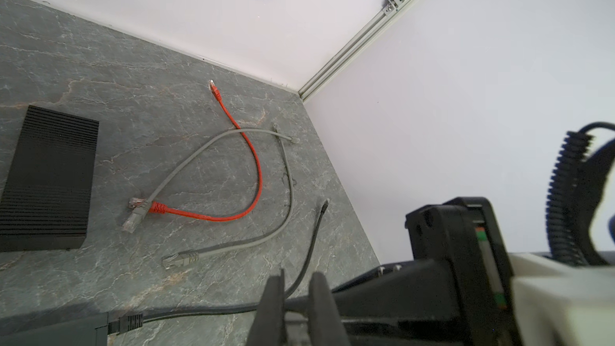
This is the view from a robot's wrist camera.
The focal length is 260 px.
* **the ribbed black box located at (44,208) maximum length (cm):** 13.9
